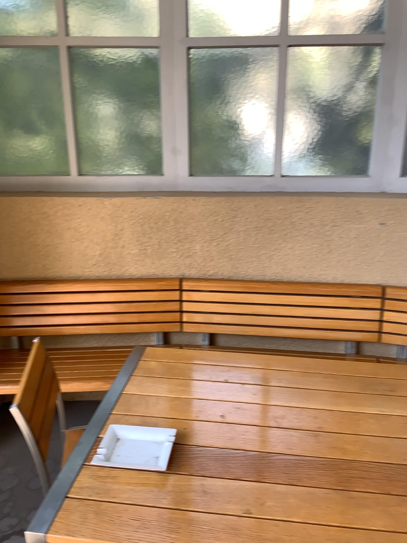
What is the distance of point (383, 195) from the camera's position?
7.70 ft

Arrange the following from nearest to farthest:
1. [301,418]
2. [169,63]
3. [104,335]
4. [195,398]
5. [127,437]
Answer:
[127,437] → [301,418] → [195,398] → [169,63] → [104,335]

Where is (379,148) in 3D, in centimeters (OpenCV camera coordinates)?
(92, -61, 235)

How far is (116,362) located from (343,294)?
4.05ft

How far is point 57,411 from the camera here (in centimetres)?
256

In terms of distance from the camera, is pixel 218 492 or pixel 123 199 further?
pixel 123 199

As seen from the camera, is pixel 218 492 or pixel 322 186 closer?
pixel 218 492

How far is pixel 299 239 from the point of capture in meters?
2.43

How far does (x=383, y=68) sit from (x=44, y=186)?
1.85 metres

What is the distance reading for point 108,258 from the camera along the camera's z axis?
2.52 metres

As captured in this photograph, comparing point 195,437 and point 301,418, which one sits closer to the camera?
point 195,437

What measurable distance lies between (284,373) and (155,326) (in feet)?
3.54

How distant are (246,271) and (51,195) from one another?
1.13 metres

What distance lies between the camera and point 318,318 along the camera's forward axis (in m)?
2.44

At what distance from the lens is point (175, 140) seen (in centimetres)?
247

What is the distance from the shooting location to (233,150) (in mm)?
2506

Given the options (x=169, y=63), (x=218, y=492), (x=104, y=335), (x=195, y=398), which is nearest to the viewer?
(x=218, y=492)

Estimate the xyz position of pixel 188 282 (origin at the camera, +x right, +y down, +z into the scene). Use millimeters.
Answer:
(-77, 91, 2490)

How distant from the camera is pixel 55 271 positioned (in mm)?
2516

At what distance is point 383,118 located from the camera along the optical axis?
7.60ft

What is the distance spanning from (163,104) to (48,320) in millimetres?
1344

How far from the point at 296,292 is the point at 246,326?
342mm

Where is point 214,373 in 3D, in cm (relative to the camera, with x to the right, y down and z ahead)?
(4, 39, 165)
